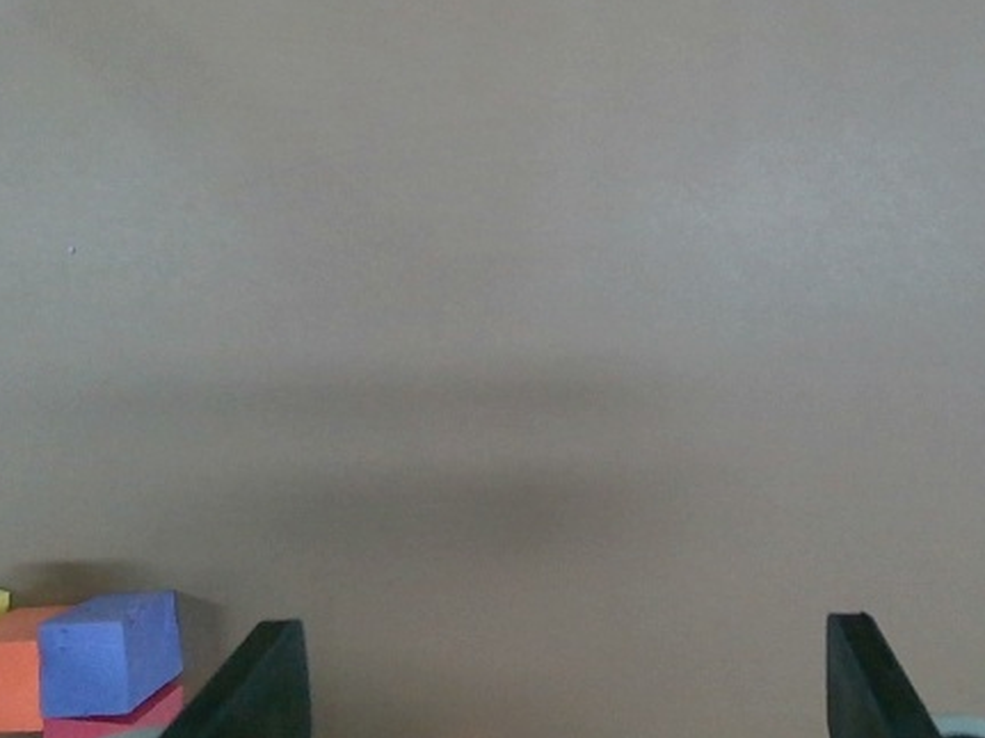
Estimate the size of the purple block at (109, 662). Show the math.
Real span ~ 7.7 cm
Edges: (106, 597), (113, 713)
Span in pixels = sqrt((113 - 106)**2 + (713 - 597)**2) = 116 px
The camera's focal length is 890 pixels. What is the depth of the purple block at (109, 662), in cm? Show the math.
Depth = focal length * real span / span in pixels = 890 * 7.7 / 116 = 59.1 cm
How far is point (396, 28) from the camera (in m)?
0.611
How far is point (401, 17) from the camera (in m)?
0.611
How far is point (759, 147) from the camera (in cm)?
59.9
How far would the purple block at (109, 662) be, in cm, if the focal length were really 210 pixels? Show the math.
Depth = focal length * real span / span in pixels = 210 * 7.7 / 116 = 13.9 cm
